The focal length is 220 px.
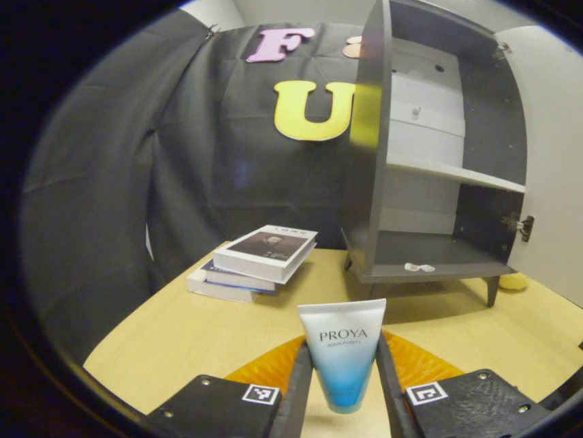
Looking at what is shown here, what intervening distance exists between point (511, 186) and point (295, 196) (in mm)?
692

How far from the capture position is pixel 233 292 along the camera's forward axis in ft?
1.52

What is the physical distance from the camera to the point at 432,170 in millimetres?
286

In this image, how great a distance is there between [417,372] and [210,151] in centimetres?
93.0

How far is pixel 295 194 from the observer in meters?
0.81

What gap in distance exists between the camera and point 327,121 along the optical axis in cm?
75.5

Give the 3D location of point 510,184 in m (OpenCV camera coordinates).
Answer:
(0.429, -0.092, 0.264)

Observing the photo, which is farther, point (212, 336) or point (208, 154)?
point (208, 154)

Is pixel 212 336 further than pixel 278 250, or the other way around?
pixel 278 250

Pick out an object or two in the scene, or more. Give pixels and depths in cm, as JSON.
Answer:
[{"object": "dark cabinet", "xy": [370, 158], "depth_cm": 33.7}, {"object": "wooden table", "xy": [193, 332], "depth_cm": 34.1}, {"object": "white shelf", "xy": [452, 174], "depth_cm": 28.3}, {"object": "white-and-blue tube", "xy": [342, 353], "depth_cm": 10.6}]

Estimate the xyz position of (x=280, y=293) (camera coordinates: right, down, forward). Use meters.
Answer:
(-0.032, 0.204, 0.508)

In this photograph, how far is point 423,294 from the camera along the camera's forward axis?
0.45 m

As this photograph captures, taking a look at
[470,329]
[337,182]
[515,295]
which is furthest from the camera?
[337,182]

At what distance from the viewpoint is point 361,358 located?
0.10 metres

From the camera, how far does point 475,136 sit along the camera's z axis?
0.46 meters

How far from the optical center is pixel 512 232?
30.1cm

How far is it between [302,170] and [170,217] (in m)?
0.59

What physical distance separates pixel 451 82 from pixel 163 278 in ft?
4.93
